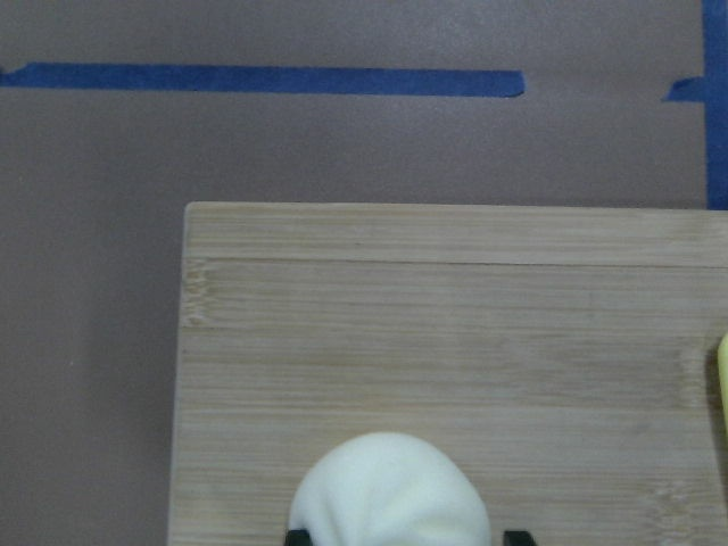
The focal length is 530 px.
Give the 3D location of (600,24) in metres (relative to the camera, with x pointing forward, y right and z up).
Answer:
(0.194, 0.087, 0.091)

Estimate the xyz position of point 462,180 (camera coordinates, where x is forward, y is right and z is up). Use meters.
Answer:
(0.190, 0.035, 0.033)

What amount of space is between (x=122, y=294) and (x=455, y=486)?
129 millimetres

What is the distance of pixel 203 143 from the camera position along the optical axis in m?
0.19

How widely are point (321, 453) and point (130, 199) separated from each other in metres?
0.11

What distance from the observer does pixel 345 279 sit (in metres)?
0.17

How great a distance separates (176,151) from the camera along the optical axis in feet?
0.62

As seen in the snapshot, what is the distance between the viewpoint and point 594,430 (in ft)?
0.55

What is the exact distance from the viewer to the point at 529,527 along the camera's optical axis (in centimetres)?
16.6

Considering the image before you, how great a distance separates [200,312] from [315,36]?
10.8 centimetres

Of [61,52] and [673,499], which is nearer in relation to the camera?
[673,499]

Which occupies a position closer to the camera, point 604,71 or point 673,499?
point 673,499

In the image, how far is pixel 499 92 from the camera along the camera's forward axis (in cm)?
19.3

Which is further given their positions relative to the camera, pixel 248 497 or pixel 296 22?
pixel 296 22

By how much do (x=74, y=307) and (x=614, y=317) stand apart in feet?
0.60

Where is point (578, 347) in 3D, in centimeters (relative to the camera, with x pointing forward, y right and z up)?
(17.1, 6.9, -2.5)

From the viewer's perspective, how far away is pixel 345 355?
170mm

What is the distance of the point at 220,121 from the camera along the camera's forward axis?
0.19 m

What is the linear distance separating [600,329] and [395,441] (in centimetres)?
7.6

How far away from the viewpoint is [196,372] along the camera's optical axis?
0.17 m

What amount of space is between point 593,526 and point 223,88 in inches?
7.65
